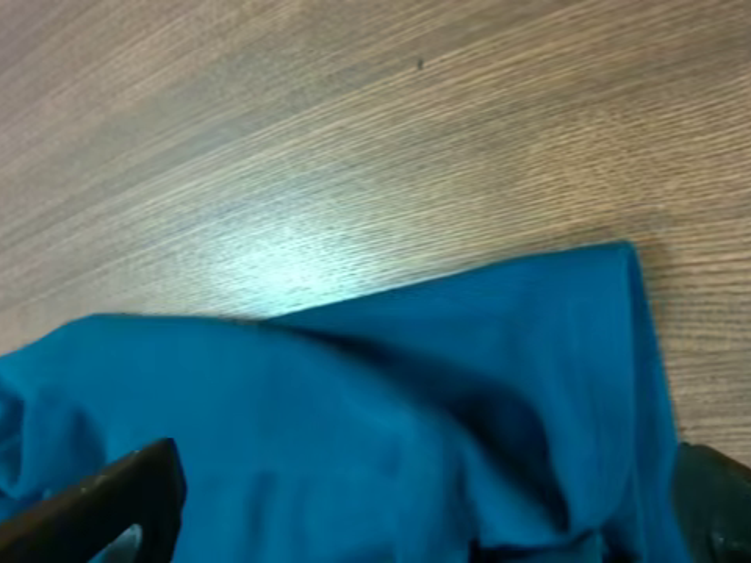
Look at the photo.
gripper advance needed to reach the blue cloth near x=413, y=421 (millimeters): 107
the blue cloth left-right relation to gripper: left
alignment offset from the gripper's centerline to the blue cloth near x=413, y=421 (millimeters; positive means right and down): [-11, 80]
